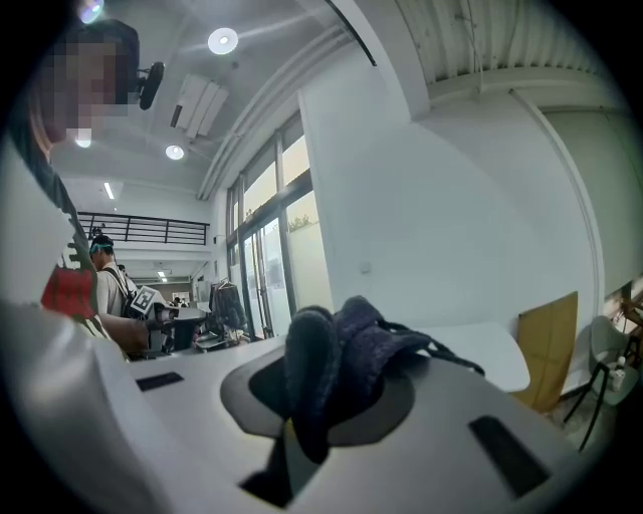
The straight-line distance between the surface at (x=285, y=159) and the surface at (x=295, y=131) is 72 centimeters.
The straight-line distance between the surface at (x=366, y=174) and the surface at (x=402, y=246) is 73 centimeters.
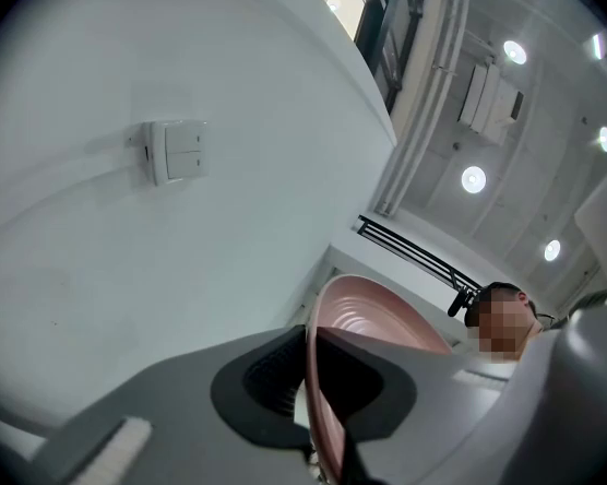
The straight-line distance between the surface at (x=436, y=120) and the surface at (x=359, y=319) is 385 centimeters.
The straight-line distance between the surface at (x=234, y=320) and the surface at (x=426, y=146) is 385 centimeters.
